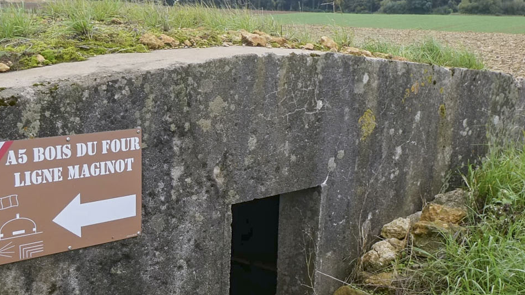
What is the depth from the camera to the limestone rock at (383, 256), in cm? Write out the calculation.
Edge pixels: (362, 266), (402, 241)
Actual span across the line of sight ≈ 33.4 cm
Span in pixels = √((402 - 362)² + (266 - 241)²) = 47 px
Focal length ≈ 610 px
Depth = focal length · actual span / span in pixels = 610 · 33.4 / 47 = 433.5 cm
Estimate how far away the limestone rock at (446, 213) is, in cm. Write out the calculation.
Edge pixels: (421, 212), (466, 215)
Actual span across the line of sight ≈ 32.0 cm
Span in pixels = √((466 - 421)² + (215 - 212)²) = 45 px
Depth = focal length · actual span / span in pixels = 610 · 32.0 / 45 = 433.8 cm
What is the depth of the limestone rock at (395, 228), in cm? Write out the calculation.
Edge pixels: (381, 228), (410, 228)
Actual span across the line of sight ≈ 21.3 cm
Span in pixels = 410 - 381 = 29 px
Depth = focal length · actual span / span in pixels = 610 · 21.3 / 29 = 448.0 cm
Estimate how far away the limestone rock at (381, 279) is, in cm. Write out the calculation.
Edge pixels: (362, 282), (399, 279)
Actual span across the line of sight ≈ 24.8 cm
Span in pixels = √((399 - 362)² + (282 - 279)²) = 37 px
Depth = focal length · actual span / span in pixels = 610 · 24.8 / 37 = 408.9 cm
